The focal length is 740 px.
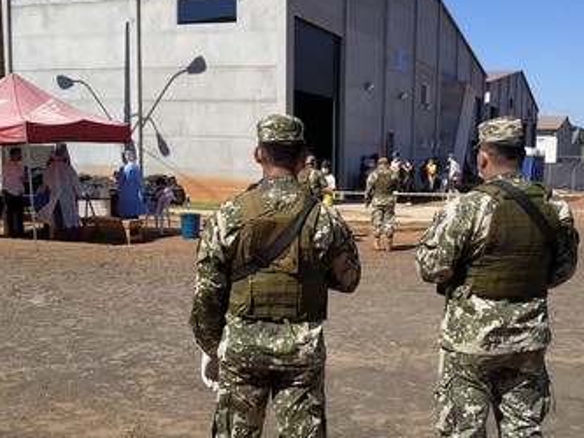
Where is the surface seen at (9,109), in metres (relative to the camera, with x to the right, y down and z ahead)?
(-4.75, -1.85, 13.02)

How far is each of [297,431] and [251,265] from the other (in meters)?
0.69

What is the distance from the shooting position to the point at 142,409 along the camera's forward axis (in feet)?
16.1

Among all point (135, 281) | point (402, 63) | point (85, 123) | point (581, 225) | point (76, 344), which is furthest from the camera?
point (402, 63)

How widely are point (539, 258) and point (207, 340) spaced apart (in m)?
1.45

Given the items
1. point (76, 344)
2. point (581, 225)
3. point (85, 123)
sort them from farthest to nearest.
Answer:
point (581, 225), point (85, 123), point (76, 344)

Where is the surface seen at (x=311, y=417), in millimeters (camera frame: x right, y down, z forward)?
(78, 793, 2934)

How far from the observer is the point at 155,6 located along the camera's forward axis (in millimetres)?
22828

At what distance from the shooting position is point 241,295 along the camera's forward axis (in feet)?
9.72

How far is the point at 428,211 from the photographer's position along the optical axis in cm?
2297

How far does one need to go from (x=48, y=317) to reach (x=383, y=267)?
534 centimetres

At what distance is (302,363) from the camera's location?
291cm

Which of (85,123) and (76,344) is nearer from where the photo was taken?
(76,344)

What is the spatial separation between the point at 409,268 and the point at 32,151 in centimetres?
1446

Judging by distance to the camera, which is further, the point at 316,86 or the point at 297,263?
the point at 316,86

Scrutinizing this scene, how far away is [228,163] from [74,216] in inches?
354

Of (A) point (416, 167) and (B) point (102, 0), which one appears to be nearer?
(B) point (102, 0)

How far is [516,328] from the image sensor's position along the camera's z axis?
10.0 feet

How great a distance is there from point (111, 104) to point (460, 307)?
71.4ft

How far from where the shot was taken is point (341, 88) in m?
25.5

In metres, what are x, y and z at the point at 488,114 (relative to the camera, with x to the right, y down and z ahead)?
(12.43, -6.61, 46.19)

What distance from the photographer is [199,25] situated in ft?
74.0

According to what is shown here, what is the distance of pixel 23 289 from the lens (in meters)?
9.09
